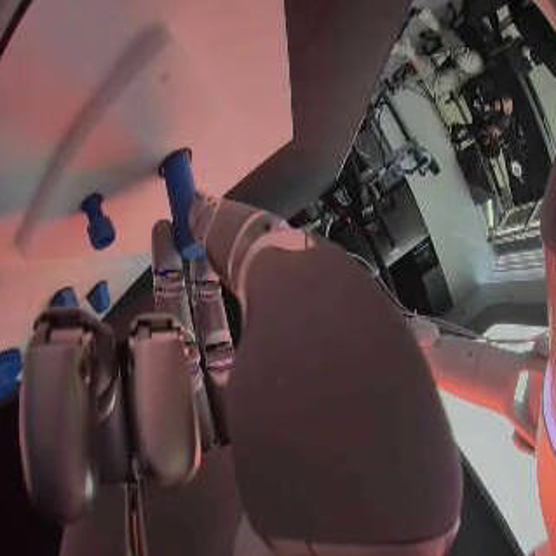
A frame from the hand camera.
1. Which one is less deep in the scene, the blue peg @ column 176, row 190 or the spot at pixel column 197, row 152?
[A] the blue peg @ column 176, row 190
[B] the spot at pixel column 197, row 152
A
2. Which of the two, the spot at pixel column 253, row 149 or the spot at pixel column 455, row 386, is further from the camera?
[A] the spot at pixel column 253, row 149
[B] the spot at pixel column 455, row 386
B
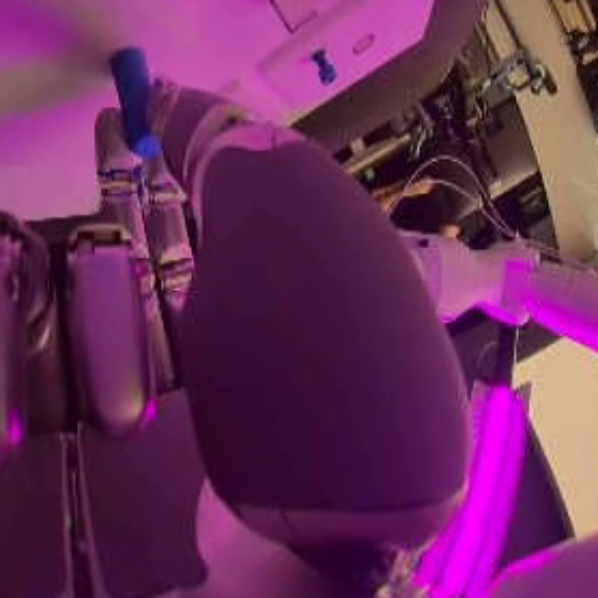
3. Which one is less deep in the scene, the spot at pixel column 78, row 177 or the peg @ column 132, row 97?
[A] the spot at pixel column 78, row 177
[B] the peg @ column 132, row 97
B
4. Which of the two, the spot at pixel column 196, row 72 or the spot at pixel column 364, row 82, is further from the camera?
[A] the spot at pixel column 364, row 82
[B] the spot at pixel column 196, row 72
A
